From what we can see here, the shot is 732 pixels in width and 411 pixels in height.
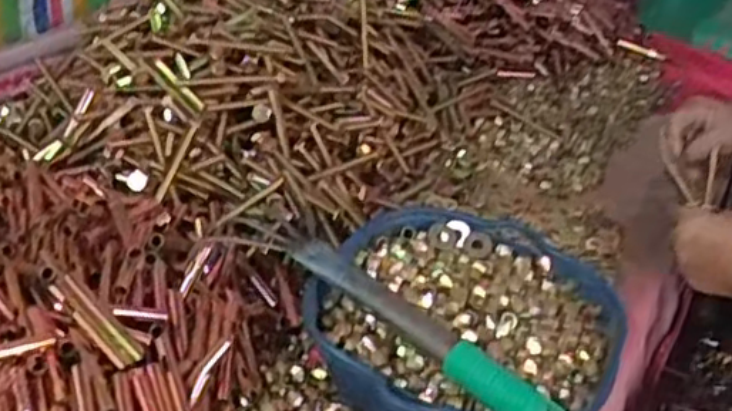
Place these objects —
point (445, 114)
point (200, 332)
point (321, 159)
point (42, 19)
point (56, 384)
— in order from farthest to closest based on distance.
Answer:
point (42, 19)
point (445, 114)
point (321, 159)
point (200, 332)
point (56, 384)

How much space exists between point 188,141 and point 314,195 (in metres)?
0.132

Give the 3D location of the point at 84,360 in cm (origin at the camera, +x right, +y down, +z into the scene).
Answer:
(-19.2, 10.6, 57.1)

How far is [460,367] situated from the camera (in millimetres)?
566

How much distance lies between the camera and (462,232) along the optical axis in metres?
0.735

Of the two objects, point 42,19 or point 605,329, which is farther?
point 42,19

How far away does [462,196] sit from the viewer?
0.880 m

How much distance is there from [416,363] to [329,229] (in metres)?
0.229

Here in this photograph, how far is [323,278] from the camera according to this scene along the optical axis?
0.640 metres

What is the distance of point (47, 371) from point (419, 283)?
0.281 meters

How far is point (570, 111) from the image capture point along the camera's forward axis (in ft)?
3.754

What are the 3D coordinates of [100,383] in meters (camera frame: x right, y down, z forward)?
(-0.177, 0.118, 0.556)

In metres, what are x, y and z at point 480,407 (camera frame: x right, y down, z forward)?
(0.079, 0.140, 0.587)

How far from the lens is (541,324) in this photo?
0.649 m

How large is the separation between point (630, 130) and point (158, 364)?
74.1cm

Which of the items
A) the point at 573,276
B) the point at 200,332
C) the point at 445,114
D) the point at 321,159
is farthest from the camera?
the point at 445,114

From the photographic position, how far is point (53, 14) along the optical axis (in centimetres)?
126.0

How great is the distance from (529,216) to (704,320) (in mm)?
605

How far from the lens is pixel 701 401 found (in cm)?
113.1

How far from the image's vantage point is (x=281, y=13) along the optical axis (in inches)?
36.77

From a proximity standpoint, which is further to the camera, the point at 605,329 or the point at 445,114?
the point at 445,114

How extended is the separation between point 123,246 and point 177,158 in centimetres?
14.9

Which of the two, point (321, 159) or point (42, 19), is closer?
point (321, 159)
